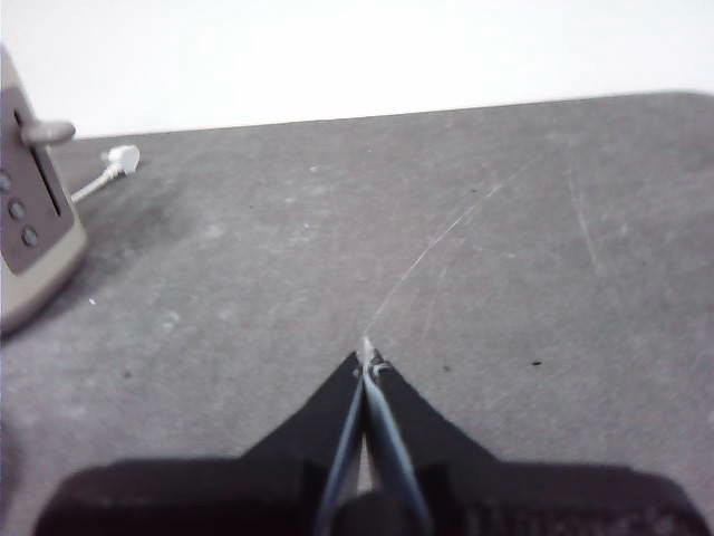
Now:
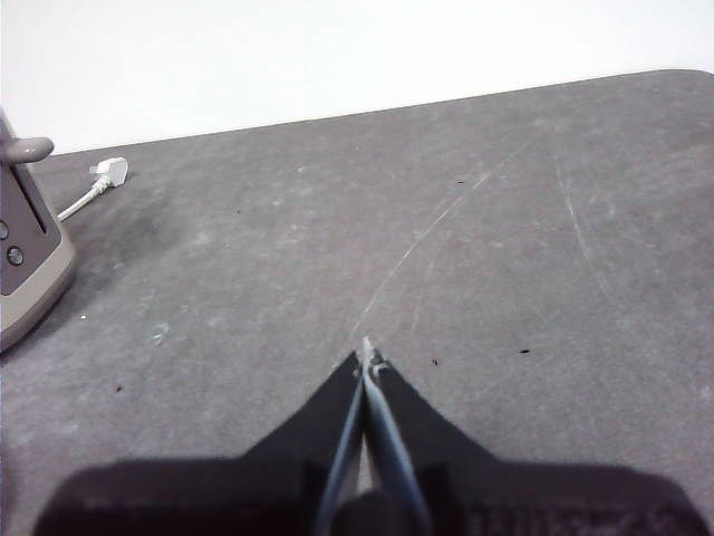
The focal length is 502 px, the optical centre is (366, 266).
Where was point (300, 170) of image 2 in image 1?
[313, 169]
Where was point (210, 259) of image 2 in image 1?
[221, 252]
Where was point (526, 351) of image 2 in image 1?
[537, 363]
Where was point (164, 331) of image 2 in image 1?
[174, 320]
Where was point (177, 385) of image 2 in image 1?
[187, 376]
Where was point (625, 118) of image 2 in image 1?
[638, 138]
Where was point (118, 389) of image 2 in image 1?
[127, 375]
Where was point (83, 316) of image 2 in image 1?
[92, 301]
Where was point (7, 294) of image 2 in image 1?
[18, 274]
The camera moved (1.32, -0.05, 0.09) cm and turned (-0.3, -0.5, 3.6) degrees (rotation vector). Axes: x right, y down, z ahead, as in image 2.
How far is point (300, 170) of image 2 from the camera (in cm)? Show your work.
Same point in image 1: (313, 169)
Lens distortion: small
With the camera's turn undone = (313, 169) rotated by (0.3, 0.5, -3.6) degrees = (311, 170)
Shift in x = 311 − 300 = 11 px
Pixels from centre = 311 − 366 = -55 px
Depth = (focal length × move right − pixels from centre × move ahead) ÷ shift = (502 × 1.32 − (-55) × 0.09) ÷ 11 = (662.64 − (-4.95)) ÷ 11 = 667.59 ÷ 11 = 60.7 cm
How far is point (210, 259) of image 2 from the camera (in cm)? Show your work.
Same point in image 1: (221, 252)
Lens distortion: small
With the camera's turn undone = (221, 252) rotated by (0.3, 0.5, -3.6) degrees = (225, 258)
Shift in x = 225 − 210 = 15 px
Pixels from centre = 225 − 366 = -141 px
Depth = (focal length × move right − pixels from centre × move ahead) ÷ shift = (502 × 1.32 − (-141) × 0.09) ÷ 15 = (662.64 − (-12.69)) ÷ 15 = 675.33 ÷ 15 = 45.0 cm
